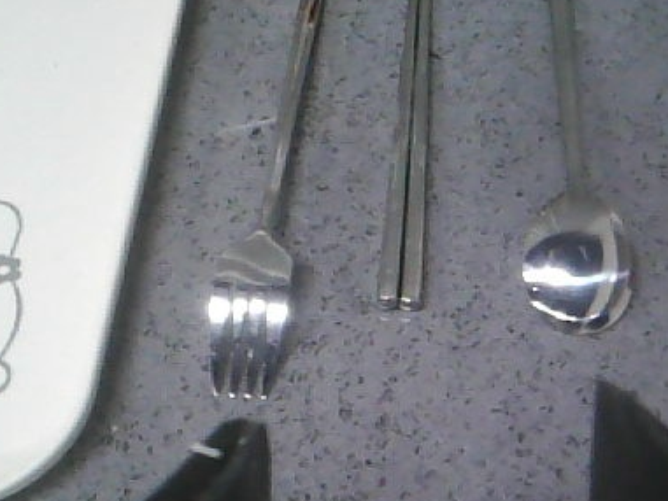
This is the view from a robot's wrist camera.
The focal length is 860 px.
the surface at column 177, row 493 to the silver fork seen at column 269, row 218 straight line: 20.7 cm
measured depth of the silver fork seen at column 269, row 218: 29.8 cm
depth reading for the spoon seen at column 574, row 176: 29.9 cm
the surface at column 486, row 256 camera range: 28.8 cm
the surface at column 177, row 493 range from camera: 9.4 cm
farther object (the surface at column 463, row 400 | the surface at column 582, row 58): the surface at column 582, row 58
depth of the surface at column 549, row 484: 24.5 cm
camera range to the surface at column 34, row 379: 27.1 cm
